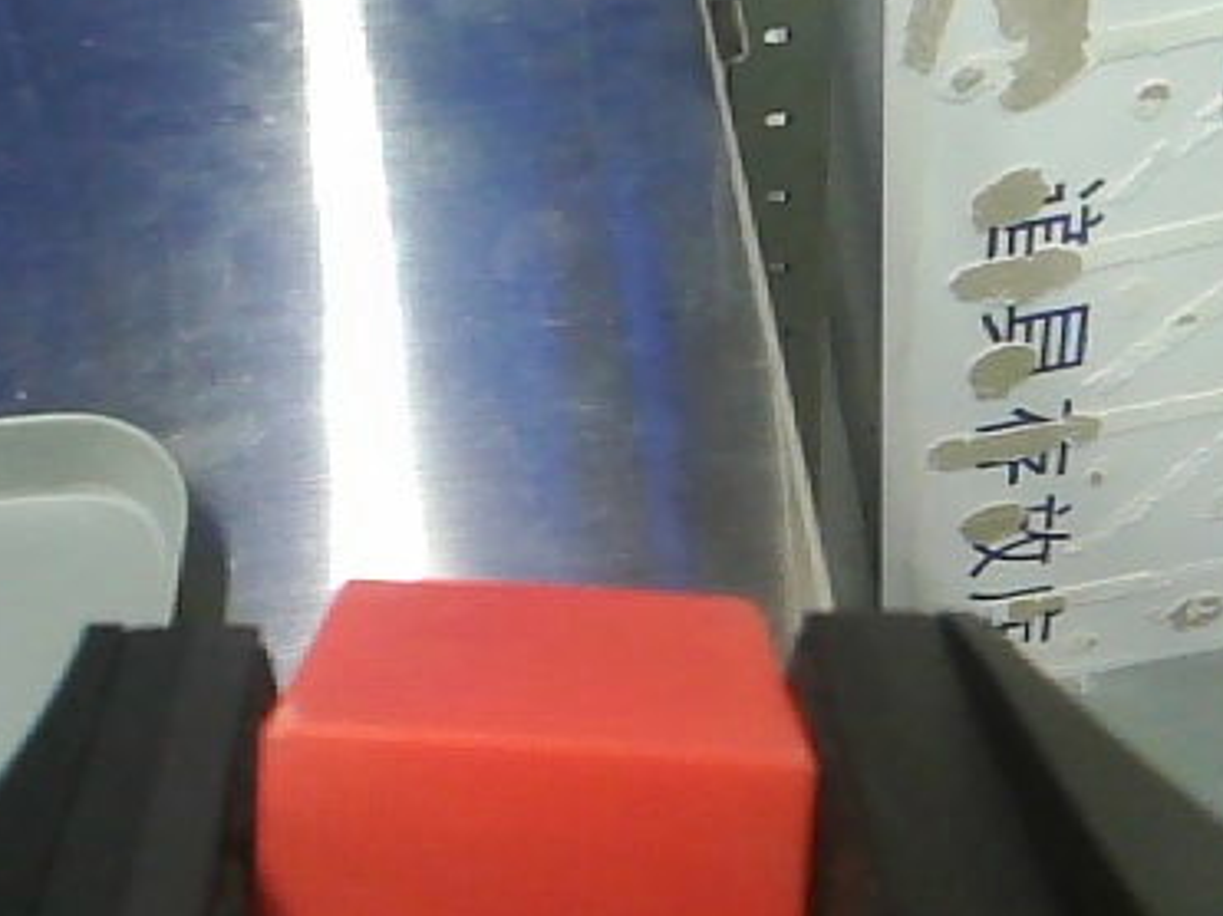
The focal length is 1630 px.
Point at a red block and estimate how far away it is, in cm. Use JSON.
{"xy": [538, 789], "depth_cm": 9.7}
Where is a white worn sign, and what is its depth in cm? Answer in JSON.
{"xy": [1175, 54], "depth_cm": 83.2}
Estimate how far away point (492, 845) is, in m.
0.098
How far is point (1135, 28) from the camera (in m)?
0.819
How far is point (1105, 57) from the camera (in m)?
0.828
